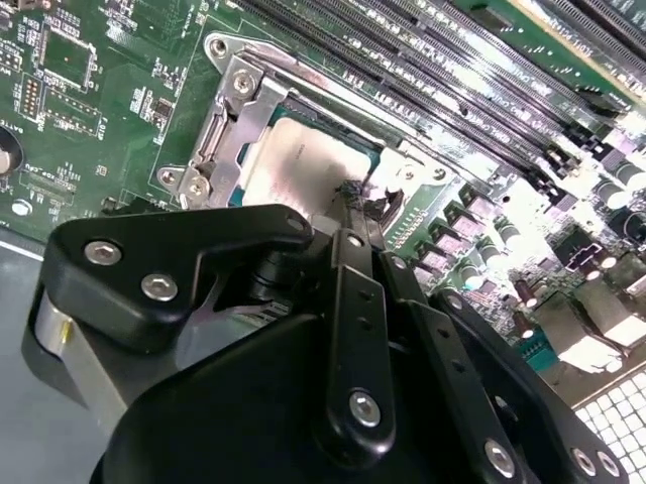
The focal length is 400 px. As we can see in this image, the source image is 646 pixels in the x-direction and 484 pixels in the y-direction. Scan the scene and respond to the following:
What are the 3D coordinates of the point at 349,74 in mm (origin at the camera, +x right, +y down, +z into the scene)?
(10, -57, 137)

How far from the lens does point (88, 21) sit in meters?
0.131

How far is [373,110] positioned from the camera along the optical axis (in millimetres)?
144

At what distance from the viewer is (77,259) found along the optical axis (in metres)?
0.069

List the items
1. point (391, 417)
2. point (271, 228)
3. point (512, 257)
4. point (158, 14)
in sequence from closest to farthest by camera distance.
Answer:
point (391, 417) < point (271, 228) < point (158, 14) < point (512, 257)

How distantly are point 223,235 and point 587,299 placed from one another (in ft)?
0.573

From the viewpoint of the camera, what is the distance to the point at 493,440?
0.066 m

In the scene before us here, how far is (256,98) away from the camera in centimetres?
13.8

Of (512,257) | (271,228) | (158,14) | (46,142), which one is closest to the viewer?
(271,228)

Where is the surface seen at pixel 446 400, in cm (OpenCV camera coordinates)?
(2.3, 2.9, 7.2)

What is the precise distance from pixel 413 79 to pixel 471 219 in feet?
0.205

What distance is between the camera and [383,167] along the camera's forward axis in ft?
0.494

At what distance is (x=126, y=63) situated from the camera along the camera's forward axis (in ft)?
0.454

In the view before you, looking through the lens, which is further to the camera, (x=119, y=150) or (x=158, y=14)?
(x=119, y=150)

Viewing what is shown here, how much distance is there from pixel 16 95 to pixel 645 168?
241 mm

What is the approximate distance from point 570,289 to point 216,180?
0.172 m

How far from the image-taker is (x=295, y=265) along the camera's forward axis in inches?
4.27

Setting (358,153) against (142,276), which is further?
(358,153)

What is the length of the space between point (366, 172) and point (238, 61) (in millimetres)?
59

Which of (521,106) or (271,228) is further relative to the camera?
(521,106)

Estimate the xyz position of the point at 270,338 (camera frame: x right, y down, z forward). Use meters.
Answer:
(-0.010, 0.019, 0.077)

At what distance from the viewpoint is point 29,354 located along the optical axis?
0.081m

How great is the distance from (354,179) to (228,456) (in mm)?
115
